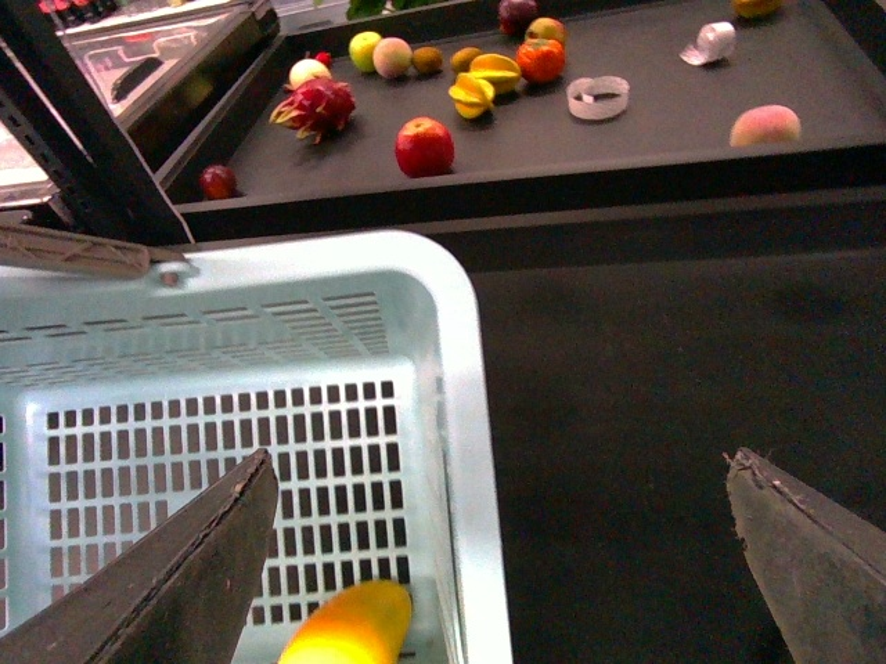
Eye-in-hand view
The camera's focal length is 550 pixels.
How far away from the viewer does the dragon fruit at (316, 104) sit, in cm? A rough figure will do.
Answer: 102
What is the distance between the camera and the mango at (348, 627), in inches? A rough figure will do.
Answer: 13
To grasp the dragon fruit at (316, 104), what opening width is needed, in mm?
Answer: 119
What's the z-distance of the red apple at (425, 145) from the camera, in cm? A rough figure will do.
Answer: 86
